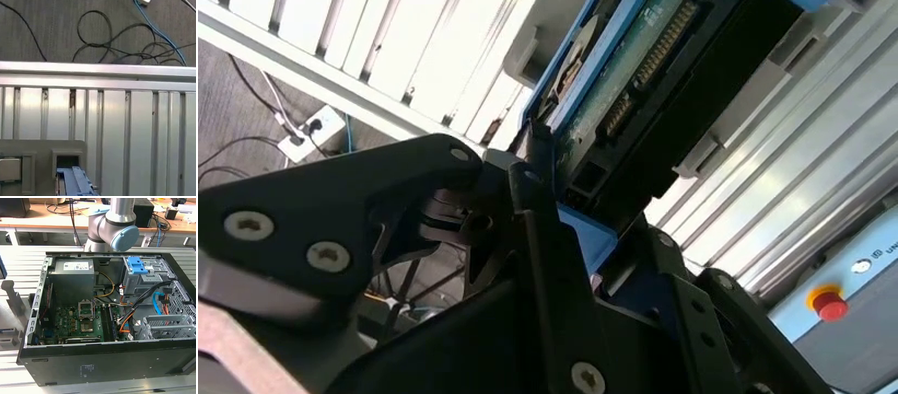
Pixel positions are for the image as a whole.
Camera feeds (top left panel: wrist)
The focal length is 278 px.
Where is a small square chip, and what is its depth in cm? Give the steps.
Pixel: (8, 168)
Endpoints: (9, 157), (9, 181)
Span in the image = 181 - 157 = 24 px
Physical span ≈ 3.2 cm
Distance = focal length × physical span / span in the image = 278 × 3.2 / 24 = 37.1 cm
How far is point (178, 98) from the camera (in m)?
0.401
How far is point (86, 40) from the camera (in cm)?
126.2
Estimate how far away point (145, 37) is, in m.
1.265
